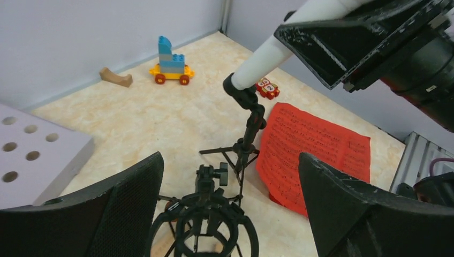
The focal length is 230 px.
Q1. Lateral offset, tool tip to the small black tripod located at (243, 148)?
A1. Roughly 2.1 centimeters to the right.

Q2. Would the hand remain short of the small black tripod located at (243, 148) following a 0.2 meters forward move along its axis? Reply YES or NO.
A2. NO

